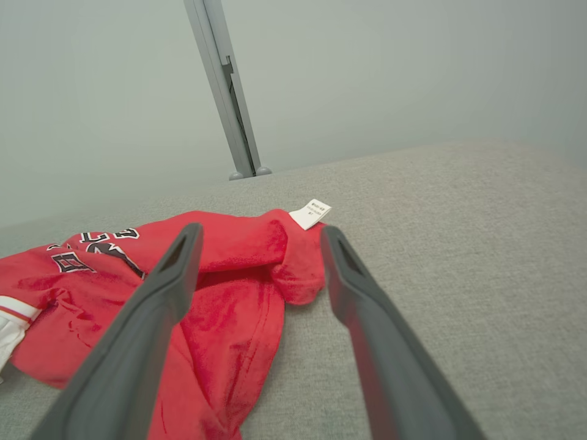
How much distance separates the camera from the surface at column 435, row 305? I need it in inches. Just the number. 8.6
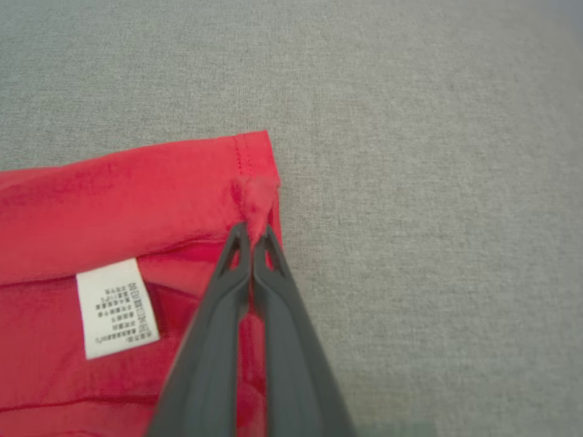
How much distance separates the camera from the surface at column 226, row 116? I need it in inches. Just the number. 6.6
